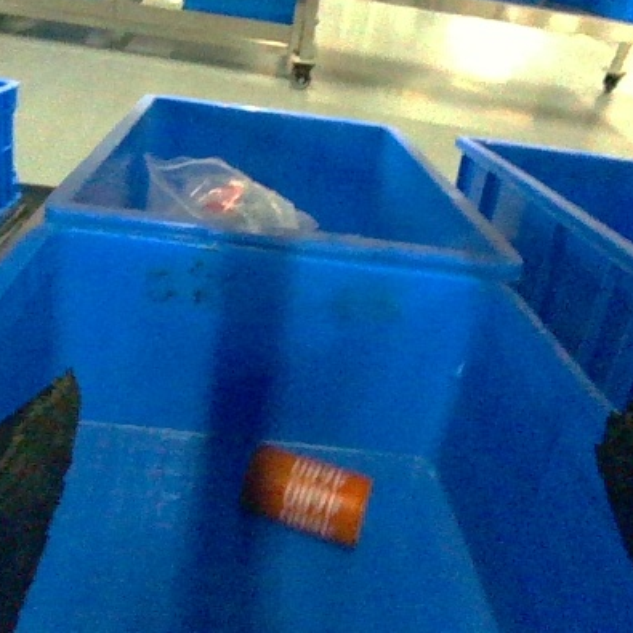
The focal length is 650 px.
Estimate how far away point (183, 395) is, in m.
0.469
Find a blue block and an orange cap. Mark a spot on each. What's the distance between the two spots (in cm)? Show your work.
Blue block: pixel (207, 351), depth ≈ 45.6 cm
Orange cap: pixel (318, 497), depth ≈ 40.5 cm
Difference in the image plane ≈ 11.3 cm
Depth difference = 45.6 - 40.5 = 5.1 cm
Straight-line distance = sqrt(difference in the image plane^2 + depth difference^2) = sqrt(11.3^2 + 5.1^2) = 12.4 cm
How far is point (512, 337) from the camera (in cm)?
40.2
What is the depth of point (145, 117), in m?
0.778
